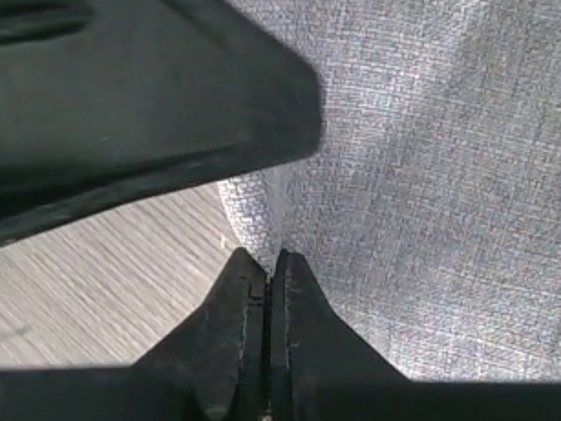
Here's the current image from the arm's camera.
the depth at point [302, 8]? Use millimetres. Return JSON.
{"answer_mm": 139}
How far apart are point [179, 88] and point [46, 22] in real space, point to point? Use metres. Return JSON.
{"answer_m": 0.018}
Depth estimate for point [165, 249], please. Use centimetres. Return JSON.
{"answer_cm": 20.4}
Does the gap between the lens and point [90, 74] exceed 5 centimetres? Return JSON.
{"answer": true}
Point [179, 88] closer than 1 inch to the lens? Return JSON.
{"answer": false}
